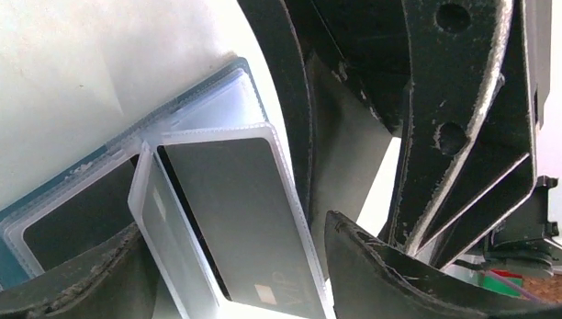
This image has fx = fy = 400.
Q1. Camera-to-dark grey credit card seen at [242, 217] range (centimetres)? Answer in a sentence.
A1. It's 15.1cm away.

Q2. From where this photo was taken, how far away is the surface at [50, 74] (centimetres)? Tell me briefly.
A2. Roughly 13.3cm.

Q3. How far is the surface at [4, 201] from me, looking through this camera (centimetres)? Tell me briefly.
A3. About 11.9cm.

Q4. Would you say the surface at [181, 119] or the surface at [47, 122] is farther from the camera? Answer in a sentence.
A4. I think the surface at [181, 119].

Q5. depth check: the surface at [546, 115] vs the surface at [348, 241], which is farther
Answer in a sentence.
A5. The surface at [546, 115] is further.

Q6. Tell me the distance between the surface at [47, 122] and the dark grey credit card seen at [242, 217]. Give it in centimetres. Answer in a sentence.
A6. It's about 7.8cm.

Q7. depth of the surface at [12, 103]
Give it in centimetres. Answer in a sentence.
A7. It's about 12.3cm away.

